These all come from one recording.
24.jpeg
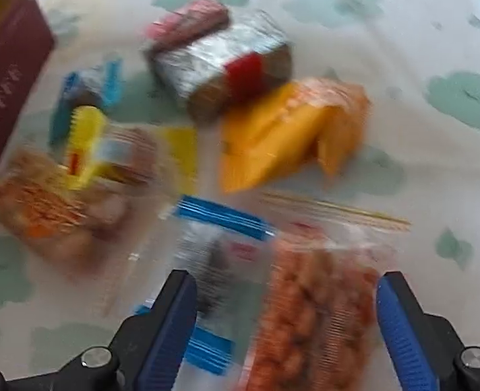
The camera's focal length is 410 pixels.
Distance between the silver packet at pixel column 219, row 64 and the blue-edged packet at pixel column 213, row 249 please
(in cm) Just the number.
8.6
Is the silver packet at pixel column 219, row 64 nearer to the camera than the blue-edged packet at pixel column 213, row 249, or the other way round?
blue-edged packet
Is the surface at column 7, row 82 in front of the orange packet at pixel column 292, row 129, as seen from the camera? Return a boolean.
false
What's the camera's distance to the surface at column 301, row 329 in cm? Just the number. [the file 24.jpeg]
12.9
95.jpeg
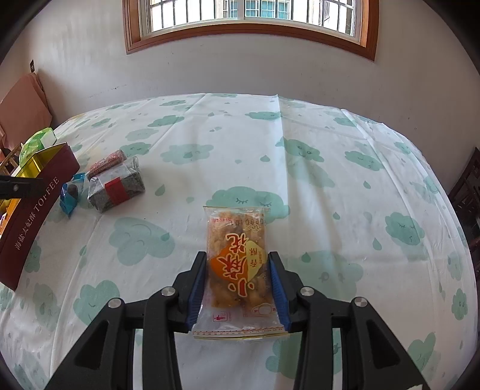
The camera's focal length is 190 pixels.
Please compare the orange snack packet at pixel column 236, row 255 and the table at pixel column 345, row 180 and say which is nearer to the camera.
orange snack packet
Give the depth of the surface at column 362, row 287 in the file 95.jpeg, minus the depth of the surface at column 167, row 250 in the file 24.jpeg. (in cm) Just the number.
-6.3
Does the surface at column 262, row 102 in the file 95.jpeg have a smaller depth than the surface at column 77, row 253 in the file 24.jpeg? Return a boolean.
false
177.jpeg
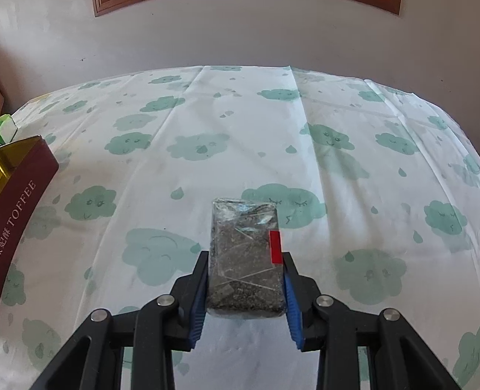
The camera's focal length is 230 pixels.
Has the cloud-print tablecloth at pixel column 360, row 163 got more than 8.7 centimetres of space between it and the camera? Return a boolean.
true
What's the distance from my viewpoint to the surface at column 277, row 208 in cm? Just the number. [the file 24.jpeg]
17.4
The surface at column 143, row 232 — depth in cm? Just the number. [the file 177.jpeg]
16.6
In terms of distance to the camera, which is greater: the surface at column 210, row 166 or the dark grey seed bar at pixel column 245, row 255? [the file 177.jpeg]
surface at column 210, row 166
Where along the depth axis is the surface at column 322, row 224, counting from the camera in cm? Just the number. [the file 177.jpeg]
16.8
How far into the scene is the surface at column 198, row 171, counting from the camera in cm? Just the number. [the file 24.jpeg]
18.7
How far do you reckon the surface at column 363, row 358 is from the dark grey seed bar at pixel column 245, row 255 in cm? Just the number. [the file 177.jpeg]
10.7
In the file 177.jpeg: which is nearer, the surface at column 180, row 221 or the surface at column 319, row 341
surface at column 319, row 341
